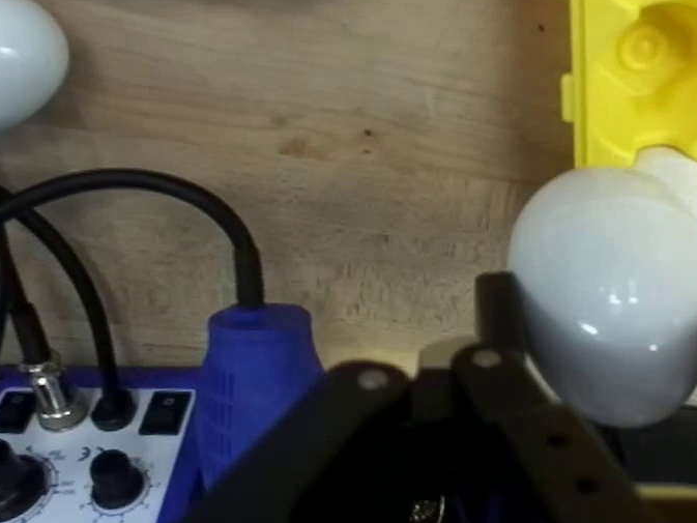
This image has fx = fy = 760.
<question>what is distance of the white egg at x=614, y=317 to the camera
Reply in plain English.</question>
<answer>Looking through the camera, the white egg at x=614, y=317 is about 14 centimetres away.</answer>
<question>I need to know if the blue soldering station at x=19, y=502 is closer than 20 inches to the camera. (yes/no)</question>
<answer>yes</answer>
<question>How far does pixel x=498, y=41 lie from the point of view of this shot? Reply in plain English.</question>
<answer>From the lens, pixel x=498, y=41 is about 24 centimetres away.</answer>
